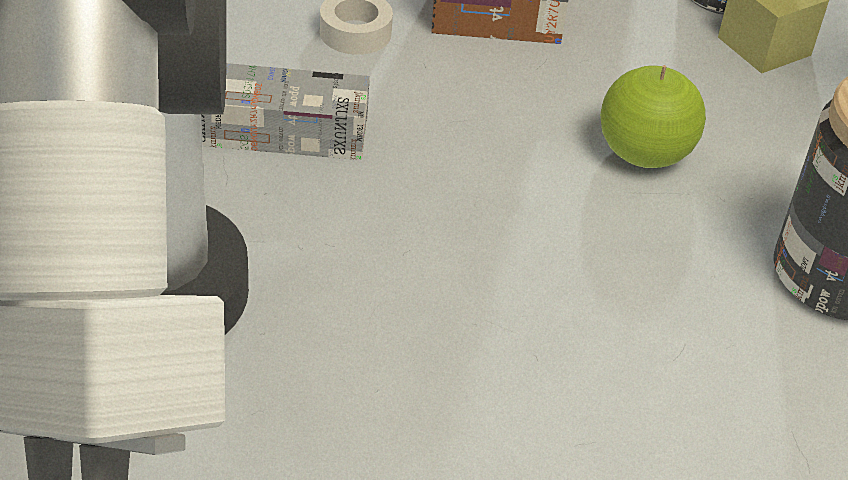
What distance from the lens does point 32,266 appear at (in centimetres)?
49.1

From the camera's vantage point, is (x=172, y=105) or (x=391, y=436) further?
(x=391, y=436)

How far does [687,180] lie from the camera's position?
0.940m

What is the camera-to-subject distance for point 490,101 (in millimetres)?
986

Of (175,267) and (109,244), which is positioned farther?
(175,267)

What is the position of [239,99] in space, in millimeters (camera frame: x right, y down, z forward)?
(-119, -91, 909)

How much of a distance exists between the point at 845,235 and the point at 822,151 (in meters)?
0.051

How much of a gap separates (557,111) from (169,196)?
1.116 feet

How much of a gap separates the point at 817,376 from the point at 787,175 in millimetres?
179

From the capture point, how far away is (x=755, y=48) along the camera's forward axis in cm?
102.9

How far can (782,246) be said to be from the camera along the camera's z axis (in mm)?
863

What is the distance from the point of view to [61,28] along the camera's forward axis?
49.4 cm

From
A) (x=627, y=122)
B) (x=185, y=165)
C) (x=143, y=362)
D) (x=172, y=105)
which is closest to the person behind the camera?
(x=143, y=362)

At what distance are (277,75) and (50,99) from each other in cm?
44.2

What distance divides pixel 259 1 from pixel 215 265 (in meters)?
0.316

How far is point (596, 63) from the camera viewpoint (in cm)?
102.7

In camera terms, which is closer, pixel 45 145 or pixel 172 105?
pixel 45 145

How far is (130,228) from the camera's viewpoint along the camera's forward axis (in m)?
0.502

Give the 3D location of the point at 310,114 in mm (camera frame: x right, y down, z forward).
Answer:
(-73, -81, 906)

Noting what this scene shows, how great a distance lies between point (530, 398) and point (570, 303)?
8.1 cm

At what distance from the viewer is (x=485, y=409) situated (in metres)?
0.786

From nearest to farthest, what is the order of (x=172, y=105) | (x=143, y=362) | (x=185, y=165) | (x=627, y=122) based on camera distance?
(x=143, y=362) → (x=172, y=105) → (x=185, y=165) → (x=627, y=122)

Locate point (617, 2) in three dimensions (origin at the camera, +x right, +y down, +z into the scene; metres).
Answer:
(0.150, -0.184, 1.086)
